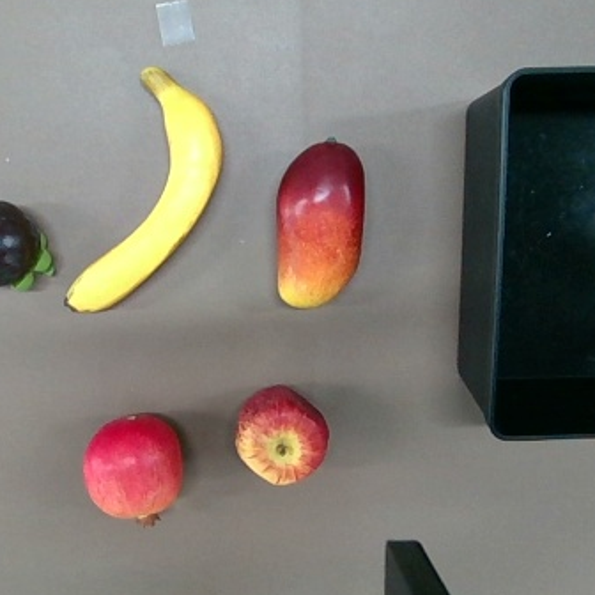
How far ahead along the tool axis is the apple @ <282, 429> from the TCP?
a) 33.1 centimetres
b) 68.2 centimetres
a
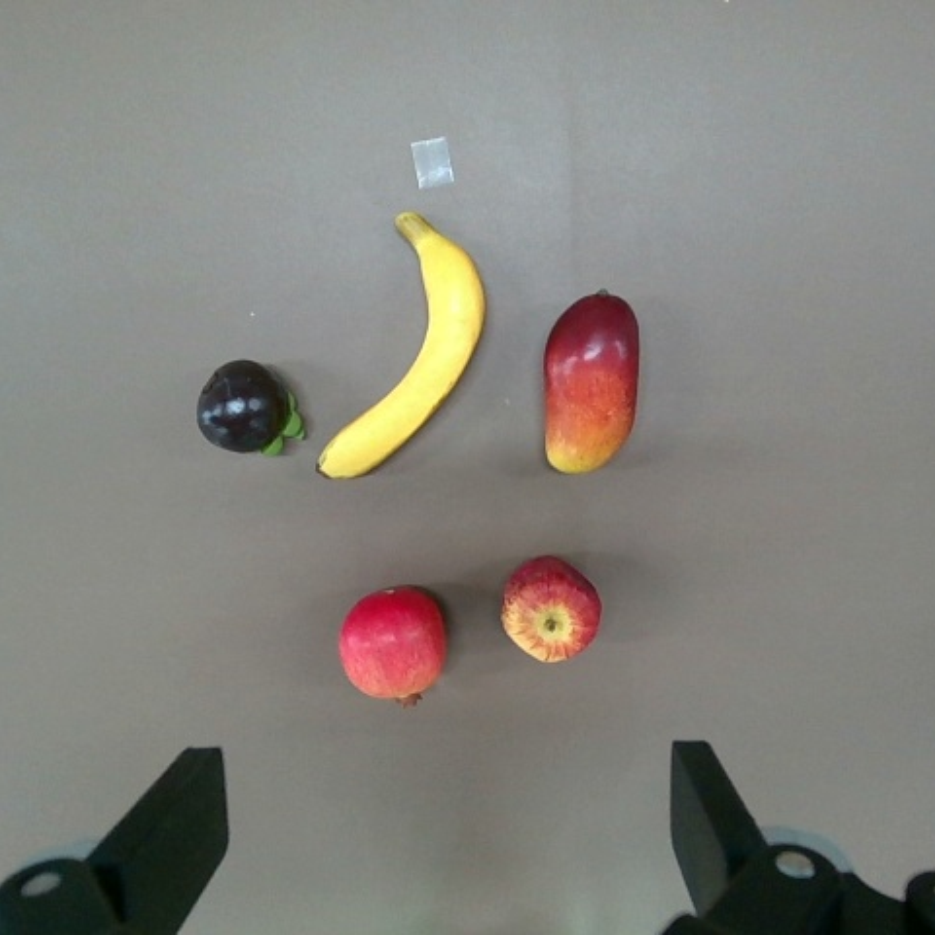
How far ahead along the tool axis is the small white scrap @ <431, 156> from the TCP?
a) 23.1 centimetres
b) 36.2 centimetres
b
